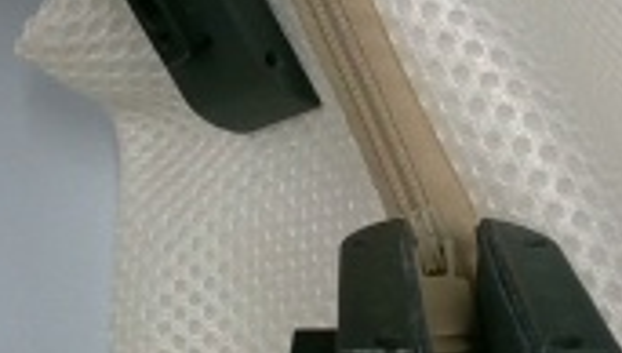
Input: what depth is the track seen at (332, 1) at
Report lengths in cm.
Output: 11.2
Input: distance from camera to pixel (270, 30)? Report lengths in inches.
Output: 5.4
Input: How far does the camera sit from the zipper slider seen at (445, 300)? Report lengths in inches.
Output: 3.7
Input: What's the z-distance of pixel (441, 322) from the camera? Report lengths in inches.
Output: 3.6
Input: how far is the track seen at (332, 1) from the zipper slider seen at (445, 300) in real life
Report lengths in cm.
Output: 4.5
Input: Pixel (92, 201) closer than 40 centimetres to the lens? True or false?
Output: True.
